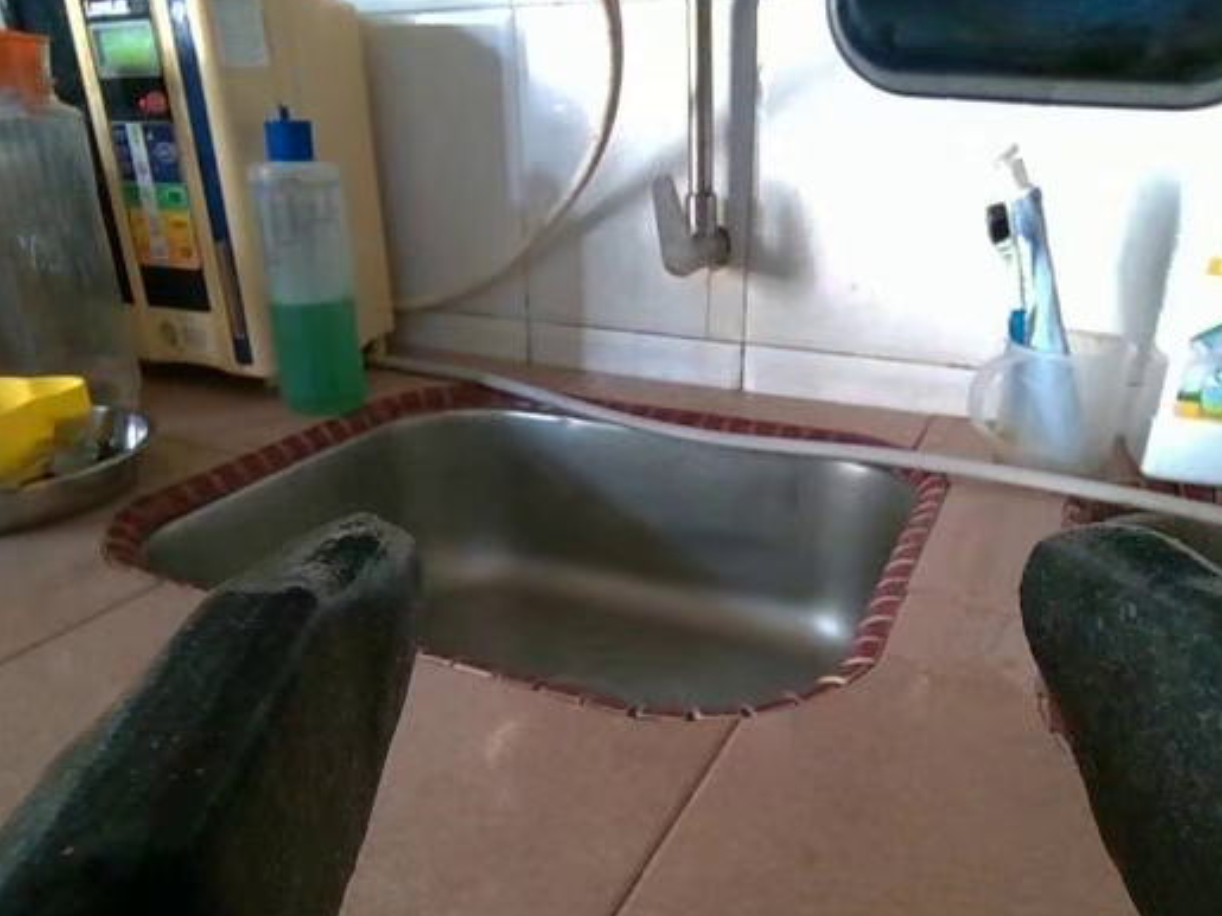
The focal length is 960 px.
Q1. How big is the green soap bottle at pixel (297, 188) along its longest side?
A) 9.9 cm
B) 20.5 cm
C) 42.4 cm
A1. B) 20.5 cm

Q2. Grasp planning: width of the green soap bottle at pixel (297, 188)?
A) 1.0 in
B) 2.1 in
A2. B) 2.1 in

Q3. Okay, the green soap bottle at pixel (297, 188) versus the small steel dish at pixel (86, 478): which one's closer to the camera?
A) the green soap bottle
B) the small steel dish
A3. B) the small steel dish

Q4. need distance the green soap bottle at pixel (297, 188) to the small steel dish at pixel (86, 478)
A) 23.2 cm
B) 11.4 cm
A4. A) 23.2 cm

